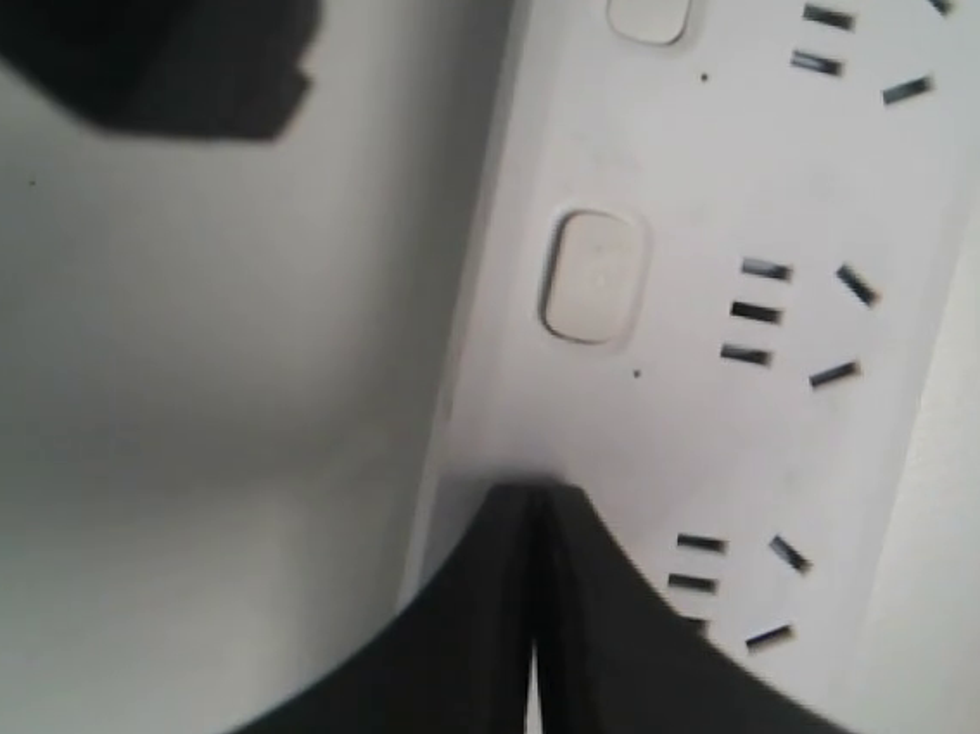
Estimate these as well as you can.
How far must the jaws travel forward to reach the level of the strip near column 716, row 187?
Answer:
0.013 m.
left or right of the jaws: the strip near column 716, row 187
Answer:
Right.
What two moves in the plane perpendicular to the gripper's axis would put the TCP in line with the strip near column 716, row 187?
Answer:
0.025 m right / 0.053 m up.
